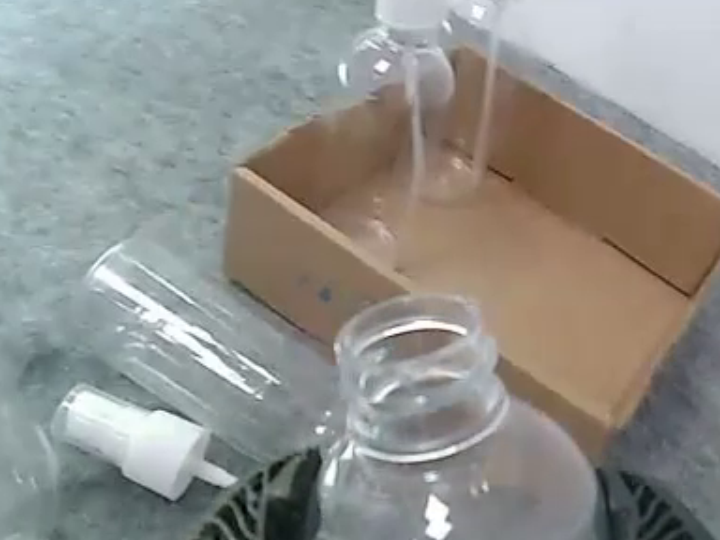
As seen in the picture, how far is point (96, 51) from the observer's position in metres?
0.429

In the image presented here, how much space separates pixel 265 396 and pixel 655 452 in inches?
6.04

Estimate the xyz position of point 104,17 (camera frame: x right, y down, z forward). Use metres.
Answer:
(-0.126, -0.125, 0.451)

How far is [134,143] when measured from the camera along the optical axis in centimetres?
38.7

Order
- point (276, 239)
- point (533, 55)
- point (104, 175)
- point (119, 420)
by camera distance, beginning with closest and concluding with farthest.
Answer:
point (119, 420) < point (276, 239) < point (104, 175) < point (533, 55)

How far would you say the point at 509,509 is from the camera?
0.115 meters

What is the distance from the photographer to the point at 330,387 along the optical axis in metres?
0.313

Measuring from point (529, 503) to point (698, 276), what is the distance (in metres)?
0.297

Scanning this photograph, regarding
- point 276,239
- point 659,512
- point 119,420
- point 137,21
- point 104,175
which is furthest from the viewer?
point 137,21

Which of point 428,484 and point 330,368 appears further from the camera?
point 330,368

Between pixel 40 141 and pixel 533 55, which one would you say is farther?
pixel 533 55

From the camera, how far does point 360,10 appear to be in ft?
1.698

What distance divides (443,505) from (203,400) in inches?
7.62

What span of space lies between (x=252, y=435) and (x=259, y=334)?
45 mm

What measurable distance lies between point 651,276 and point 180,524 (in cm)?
24.5

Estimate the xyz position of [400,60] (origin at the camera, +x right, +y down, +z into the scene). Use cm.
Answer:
(1.4, -7.2, 29.4)

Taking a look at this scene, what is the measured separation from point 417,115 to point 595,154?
120 mm

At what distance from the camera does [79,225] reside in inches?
13.60

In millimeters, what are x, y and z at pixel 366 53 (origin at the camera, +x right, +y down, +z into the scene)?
(3, -76, 302)

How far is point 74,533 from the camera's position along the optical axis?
0.840 feet

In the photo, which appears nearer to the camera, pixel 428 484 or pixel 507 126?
pixel 428 484

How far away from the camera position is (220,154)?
1.294 ft

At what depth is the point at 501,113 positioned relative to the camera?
15.91 inches
